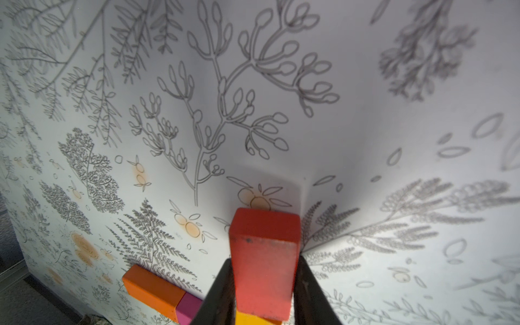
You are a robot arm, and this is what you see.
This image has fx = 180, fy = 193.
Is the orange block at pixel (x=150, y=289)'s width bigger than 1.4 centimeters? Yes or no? Yes
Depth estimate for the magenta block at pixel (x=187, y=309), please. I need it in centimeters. Approximately 15.0 centimeters
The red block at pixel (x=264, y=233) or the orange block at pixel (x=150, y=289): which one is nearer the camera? The red block
